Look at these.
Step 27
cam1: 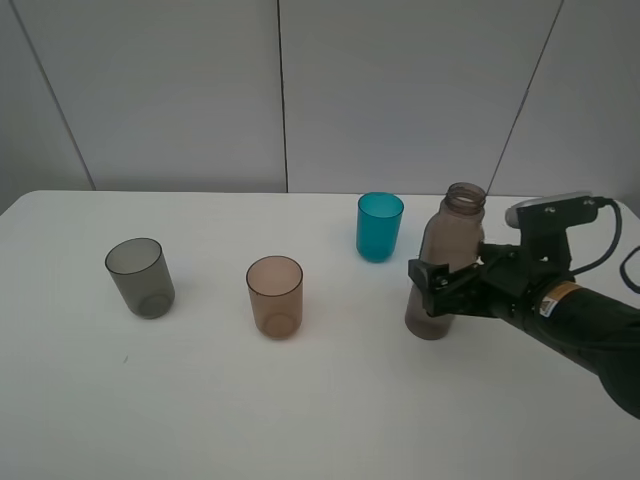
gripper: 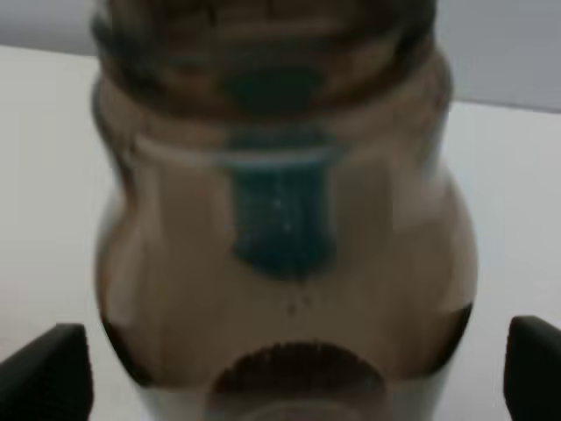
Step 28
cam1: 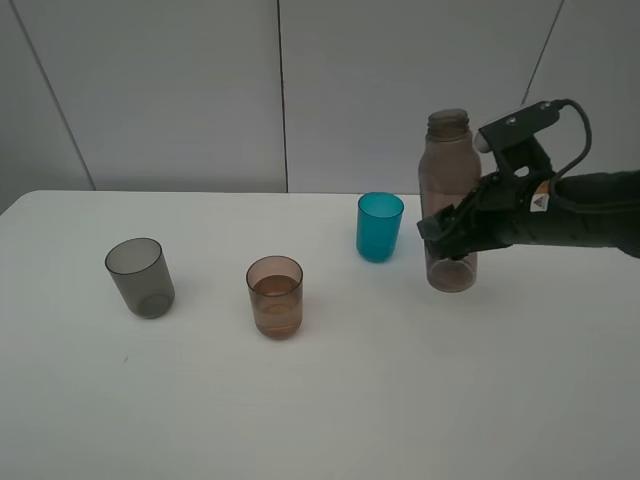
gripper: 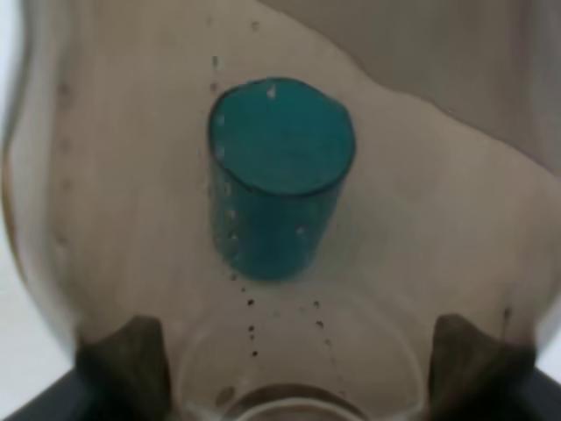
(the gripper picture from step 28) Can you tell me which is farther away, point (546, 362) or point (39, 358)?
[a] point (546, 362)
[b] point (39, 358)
a

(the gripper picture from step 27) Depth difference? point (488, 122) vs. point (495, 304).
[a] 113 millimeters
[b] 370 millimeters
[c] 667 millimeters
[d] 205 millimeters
a

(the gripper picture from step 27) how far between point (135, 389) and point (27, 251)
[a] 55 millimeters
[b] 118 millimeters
b

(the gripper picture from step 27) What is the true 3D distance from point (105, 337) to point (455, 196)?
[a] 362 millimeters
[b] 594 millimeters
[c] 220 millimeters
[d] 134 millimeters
c

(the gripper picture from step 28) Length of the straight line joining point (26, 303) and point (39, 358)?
29 millimeters

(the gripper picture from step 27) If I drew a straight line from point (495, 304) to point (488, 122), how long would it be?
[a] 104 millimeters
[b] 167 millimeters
b

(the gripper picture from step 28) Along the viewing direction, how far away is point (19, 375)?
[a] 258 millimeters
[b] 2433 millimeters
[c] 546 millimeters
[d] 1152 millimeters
a

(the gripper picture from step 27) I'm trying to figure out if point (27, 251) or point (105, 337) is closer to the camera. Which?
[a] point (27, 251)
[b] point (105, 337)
b

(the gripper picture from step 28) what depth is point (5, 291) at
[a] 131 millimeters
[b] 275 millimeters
b

